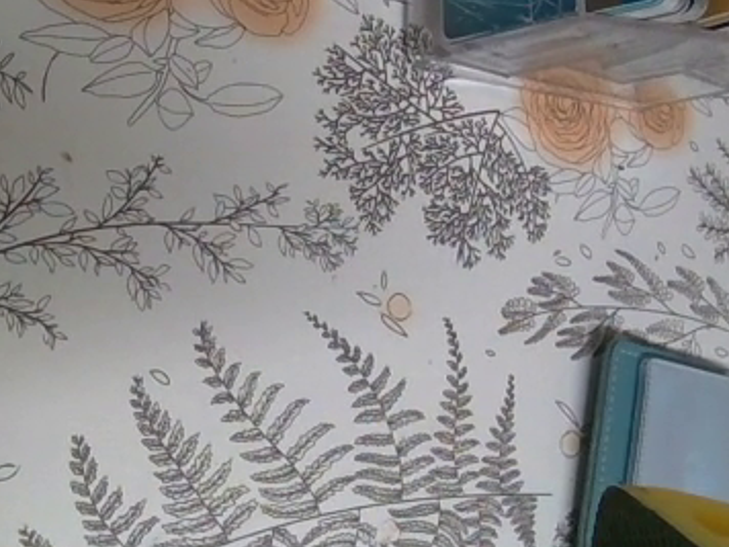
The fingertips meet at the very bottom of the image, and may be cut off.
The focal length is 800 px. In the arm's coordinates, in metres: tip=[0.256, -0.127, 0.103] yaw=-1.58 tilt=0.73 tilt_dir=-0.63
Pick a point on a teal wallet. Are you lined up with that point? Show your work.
Teal wallet: at (693, 427)
Going straight down, the gripper lands at: (90, 441)
Offset right in the picture ≈ 0.183 m
Offset up in the picture ≈ -0.008 m
Picture right, in the arm's axes = (cos(yaw), sin(yaw)) = (cos(-1.58), sin(-1.58)) = (-0.009, -1.000)
Picture up, in the arm's axes = (-sin(yaw), cos(yaw)) = (1.000, -0.009)
Move = offset right × picture right + offset up × picture up = 0.183 × (-0.009, -1.000) + (-0.008) × (1.000, -0.009) = (-0.010, -0.183) m
Goal = tip + move = (0.256, -0.127) + (-0.010, -0.183) = (0.246, -0.310) m
Length of the move = √((-0.010)² + (-0.183)²) = 0.183 m
Lined up (within 0.02 m)? 0.183 ≥ 0.02, so no
